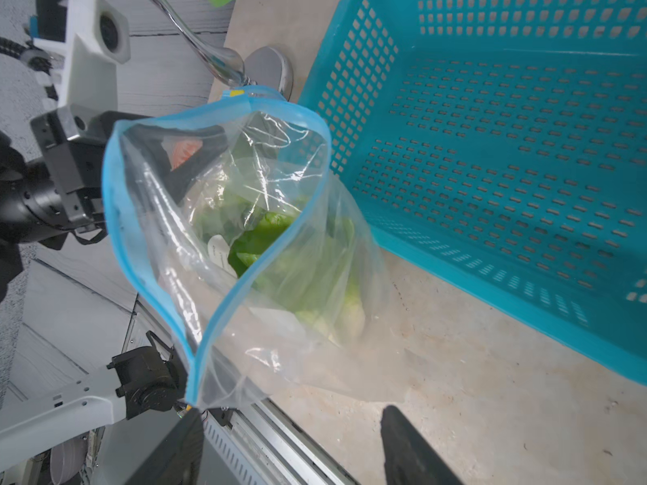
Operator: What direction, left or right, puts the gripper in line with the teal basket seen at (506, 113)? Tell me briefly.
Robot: With the gripper as reference, the teal basket seen at (506, 113) sits to the right.
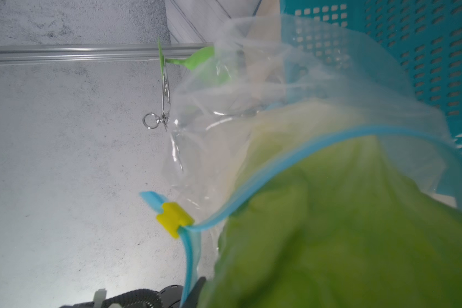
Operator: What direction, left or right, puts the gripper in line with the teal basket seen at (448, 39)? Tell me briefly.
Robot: With the gripper as reference, the teal basket seen at (448, 39) sits to the right.
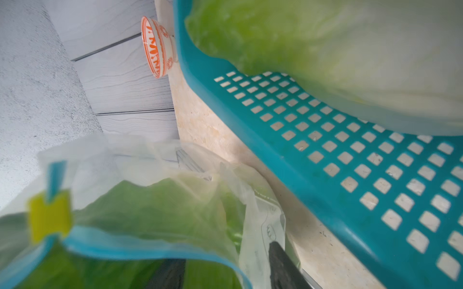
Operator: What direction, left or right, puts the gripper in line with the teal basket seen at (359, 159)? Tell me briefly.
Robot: With the gripper as reference, the teal basket seen at (359, 159) sits to the right.
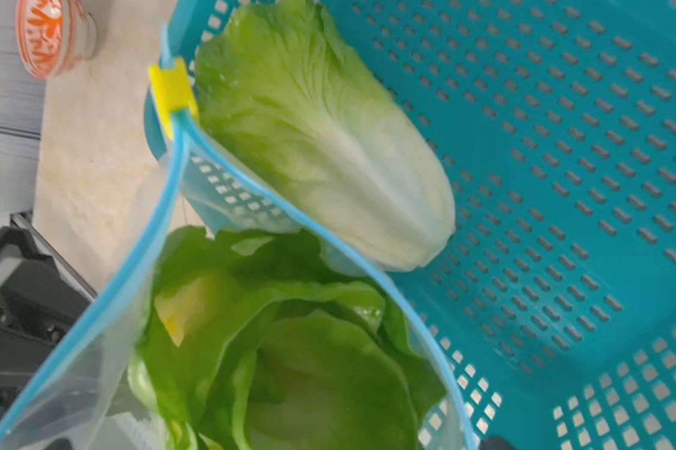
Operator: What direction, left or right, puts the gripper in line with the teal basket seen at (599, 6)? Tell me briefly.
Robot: With the gripper as reference, the teal basket seen at (599, 6) sits to the right.
